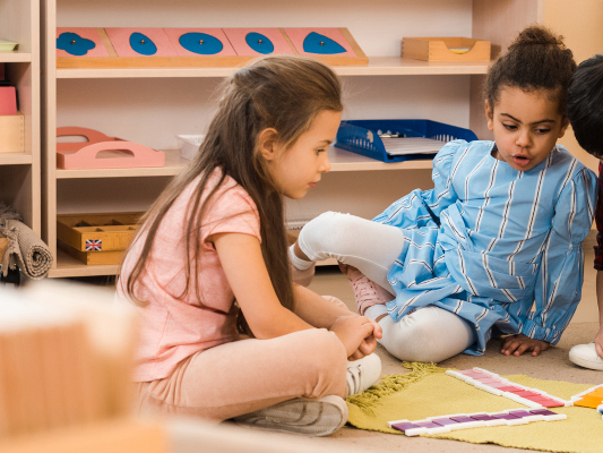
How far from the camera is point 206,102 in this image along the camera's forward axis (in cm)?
258

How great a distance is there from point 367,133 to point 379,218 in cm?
49

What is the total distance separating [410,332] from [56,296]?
140 cm

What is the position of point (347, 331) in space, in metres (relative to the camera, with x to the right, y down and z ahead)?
(0.06, 0.13, 1.36)

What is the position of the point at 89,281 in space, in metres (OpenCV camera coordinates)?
(-0.46, 0.12, 2.32)

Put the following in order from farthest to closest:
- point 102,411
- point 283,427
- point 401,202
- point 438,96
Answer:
point 438,96 > point 401,202 > point 283,427 > point 102,411

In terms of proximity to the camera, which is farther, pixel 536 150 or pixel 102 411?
pixel 536 150

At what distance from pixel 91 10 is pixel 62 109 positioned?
9.2 inches

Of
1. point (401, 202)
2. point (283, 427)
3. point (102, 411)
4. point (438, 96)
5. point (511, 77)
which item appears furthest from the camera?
point (438, 96)

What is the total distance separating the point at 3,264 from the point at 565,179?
1067 mm

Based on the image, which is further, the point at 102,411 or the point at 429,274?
the point at 429,274

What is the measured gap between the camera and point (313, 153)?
4.30 feet

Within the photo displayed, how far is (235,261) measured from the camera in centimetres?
123

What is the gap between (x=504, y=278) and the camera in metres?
1.70

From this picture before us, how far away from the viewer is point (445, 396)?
1.48 m

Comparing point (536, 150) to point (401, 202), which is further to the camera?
point (401, 202)

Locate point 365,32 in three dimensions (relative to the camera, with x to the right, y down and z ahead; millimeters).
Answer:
(159, -481, 2657)

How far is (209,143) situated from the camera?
1338 mm

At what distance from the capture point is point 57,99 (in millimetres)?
2448

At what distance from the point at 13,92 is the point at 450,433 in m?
1.28

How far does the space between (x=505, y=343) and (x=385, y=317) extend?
0.66 feet

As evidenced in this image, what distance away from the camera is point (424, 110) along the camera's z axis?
274 cm

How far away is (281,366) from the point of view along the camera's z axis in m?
1.23
